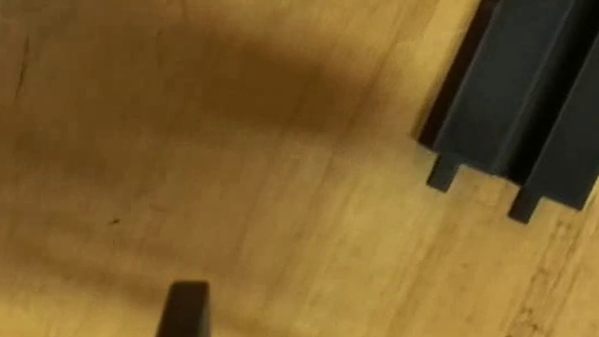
[request] the surface at x=43, y=159 vs the surface at x=595, y=286, which is further away
(A) the surface at x=595, y=286
(B) the surface at x=43, y=159
[reply] A
[request] Checking: how far is the surface at x=256, y=49 from my camera right now?
(A) 74.7 centimeters
(B) 45.2 centimeters
(C) 27.4 centimeters
(D) 16.6 centimeters
[reply] C
[request] So how far away from us is the surface at x=247, y=63 in this picture?
(A) 14.3 centimeters
(B) 27.4 centimeters
[reply] B
[request] Give me the depth of the surface at x=32, y=298.
(A) 12.6 centimeters
(B) 27.5 centimeters
[reply] B
[request] i need the depth for the surface at x=437, y=131
(A) 16.8 centimeters
(B) 28.3 centimeters
[reply] B
[request] What's the camera depth reading for the surface at x=587, y=288?
(A) 32.1 centimeters
(B) 19.5 centimeters
[reply] A
